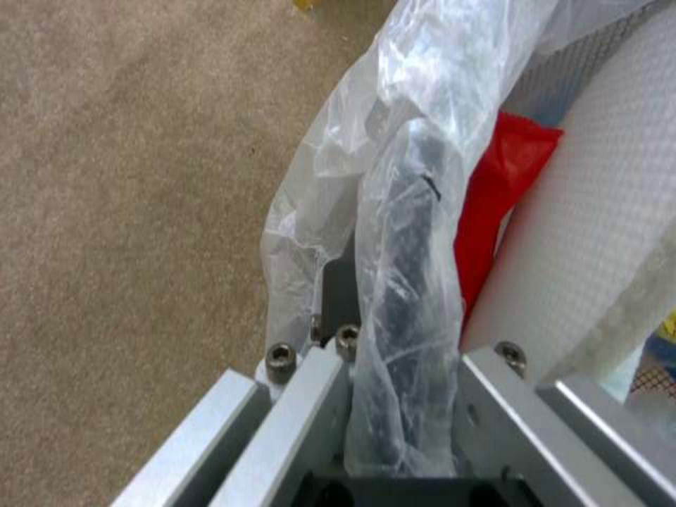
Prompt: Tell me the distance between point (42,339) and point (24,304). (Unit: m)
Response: 0.030 metres

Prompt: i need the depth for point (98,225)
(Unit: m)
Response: 0.354 metres

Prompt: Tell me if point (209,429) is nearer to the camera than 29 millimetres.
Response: no

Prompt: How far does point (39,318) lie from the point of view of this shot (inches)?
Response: 12.3 inches

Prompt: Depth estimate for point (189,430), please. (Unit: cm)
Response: 7.0 centimetres

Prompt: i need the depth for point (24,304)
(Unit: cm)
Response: 31.2 centimetres

